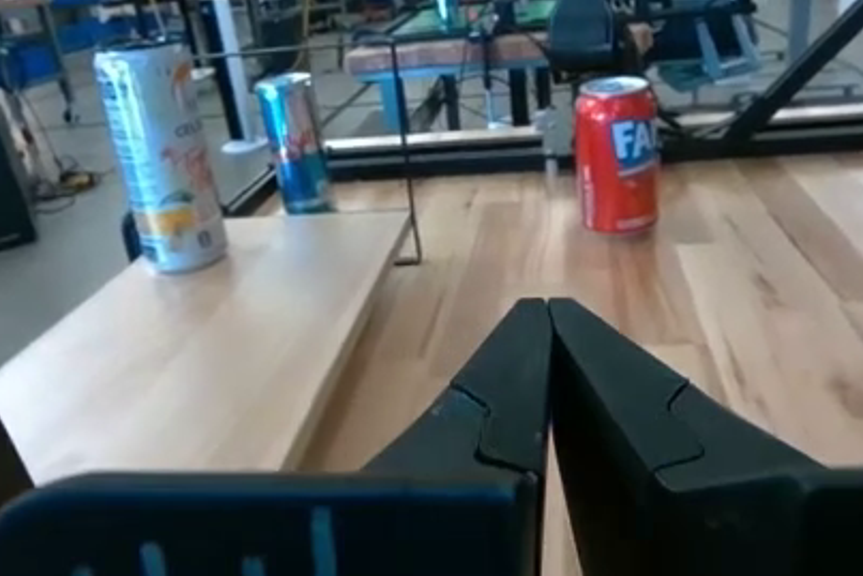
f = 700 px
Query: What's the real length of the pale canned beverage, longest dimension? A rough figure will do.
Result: roughly 6 inches
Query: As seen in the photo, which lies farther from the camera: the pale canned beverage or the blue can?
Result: the blue can
